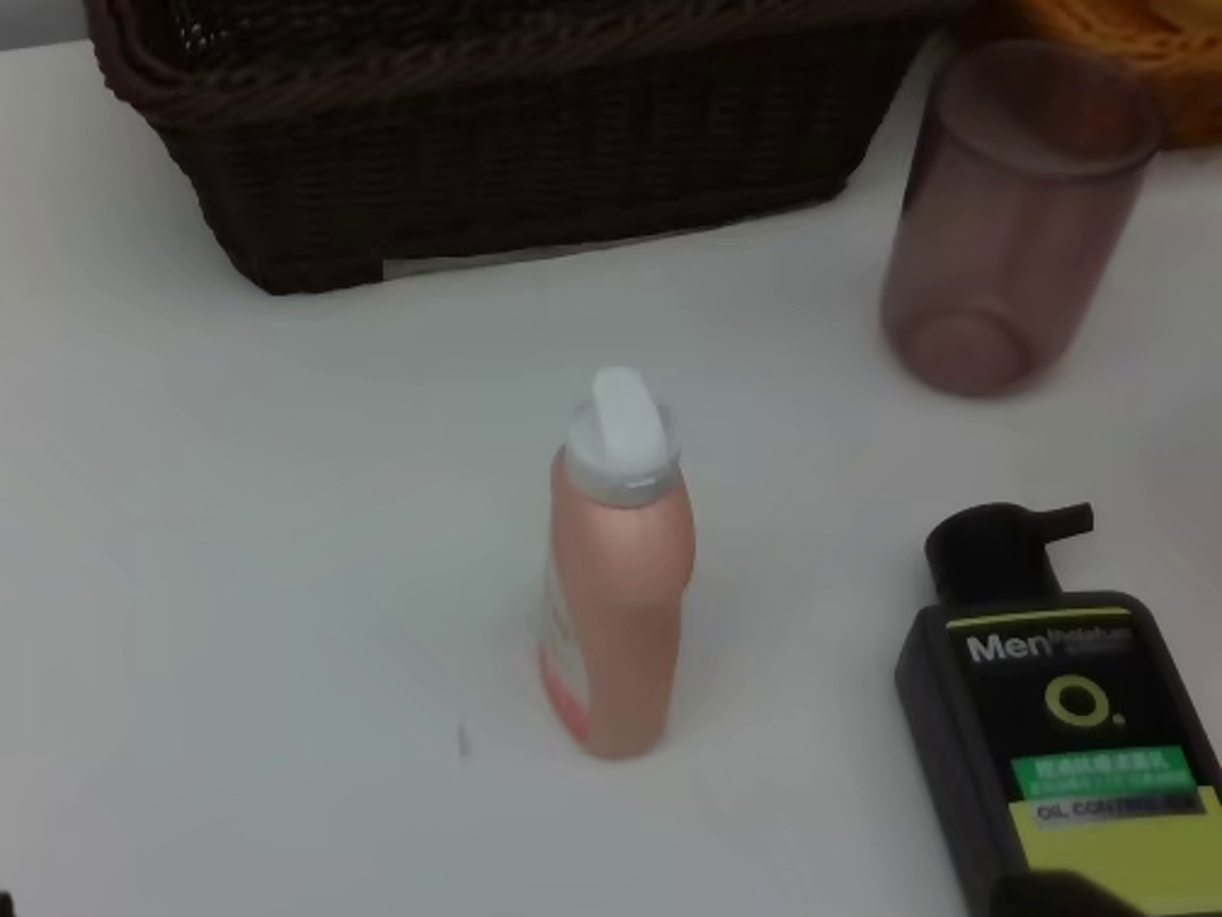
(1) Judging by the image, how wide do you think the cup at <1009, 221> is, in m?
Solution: 0.063 m.
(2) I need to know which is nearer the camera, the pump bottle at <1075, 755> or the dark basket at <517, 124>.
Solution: The pump bottle.
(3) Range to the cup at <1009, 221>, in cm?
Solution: 43.3 cm.
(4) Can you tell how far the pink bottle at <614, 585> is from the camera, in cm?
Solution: 35.7 cm.
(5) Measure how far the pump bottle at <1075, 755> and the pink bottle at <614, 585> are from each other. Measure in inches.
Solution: 4.9 in.
